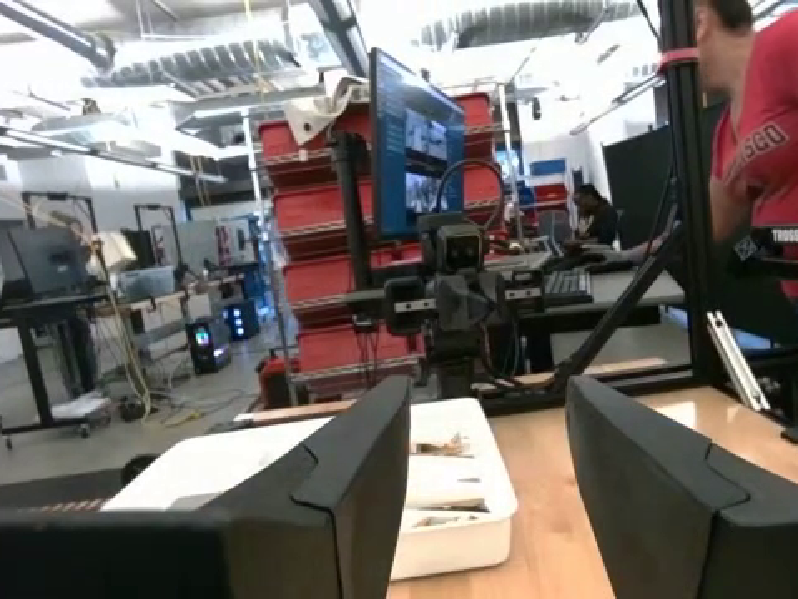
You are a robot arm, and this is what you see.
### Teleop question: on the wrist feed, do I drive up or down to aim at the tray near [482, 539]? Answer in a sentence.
I'd say down.

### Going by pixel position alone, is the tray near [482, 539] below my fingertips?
Yes.

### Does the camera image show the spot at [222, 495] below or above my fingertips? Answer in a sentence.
The spot at [222, 495] appears below the fingertips in the camera image.

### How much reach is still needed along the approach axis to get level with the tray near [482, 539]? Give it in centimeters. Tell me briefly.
Roughly 23.0 cm.

